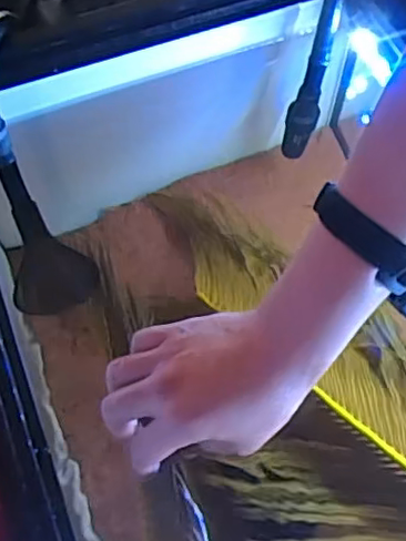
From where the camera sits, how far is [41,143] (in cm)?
61.3

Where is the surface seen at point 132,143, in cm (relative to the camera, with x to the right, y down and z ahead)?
(-6.8, -12.3, 65.7)

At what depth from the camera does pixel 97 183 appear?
0.679m

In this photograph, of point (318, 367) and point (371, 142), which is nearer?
point (371, 142)

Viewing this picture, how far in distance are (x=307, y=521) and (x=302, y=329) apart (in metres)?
0.225

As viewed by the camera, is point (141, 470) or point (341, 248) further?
point (141, 470)

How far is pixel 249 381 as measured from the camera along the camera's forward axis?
1.283 ft

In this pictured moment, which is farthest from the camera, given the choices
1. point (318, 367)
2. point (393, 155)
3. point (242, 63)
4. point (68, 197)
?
point (68, 197)

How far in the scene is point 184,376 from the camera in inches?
15.83

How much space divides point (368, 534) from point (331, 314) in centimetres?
22.8

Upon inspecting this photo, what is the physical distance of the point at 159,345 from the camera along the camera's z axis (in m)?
0.437

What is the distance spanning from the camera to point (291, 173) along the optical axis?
0.691m

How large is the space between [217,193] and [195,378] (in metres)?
0.318

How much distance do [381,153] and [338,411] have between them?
252mm

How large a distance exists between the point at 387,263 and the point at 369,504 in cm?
24.0

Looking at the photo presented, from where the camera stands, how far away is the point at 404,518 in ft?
1.666

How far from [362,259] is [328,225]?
3.4cm

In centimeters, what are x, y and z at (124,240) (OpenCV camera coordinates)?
(-9.6, -3.8, 83.9)

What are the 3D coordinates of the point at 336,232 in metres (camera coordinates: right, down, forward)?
(0.076, -0.022, 0.383)

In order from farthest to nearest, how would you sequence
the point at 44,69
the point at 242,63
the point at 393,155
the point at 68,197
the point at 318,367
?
the point at 68,197 > the point at 242,63 > the point at 44,69 > the point at 318,367 > the point at 393,155

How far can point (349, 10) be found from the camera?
568 millimetres

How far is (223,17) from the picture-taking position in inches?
21.24

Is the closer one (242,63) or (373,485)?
(373,485)
